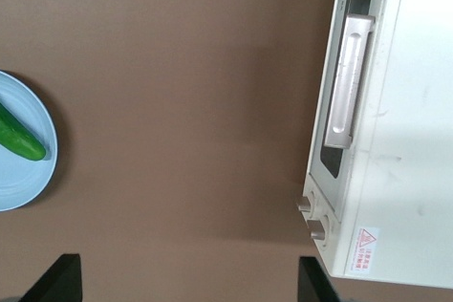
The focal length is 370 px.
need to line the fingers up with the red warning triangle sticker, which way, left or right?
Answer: right
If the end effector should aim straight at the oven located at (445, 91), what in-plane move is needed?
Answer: right by 22.2 cm, up by 6.5 cm
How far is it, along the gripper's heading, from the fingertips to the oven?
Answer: 20.2 cm
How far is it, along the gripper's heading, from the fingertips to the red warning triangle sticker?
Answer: 22.2 cm
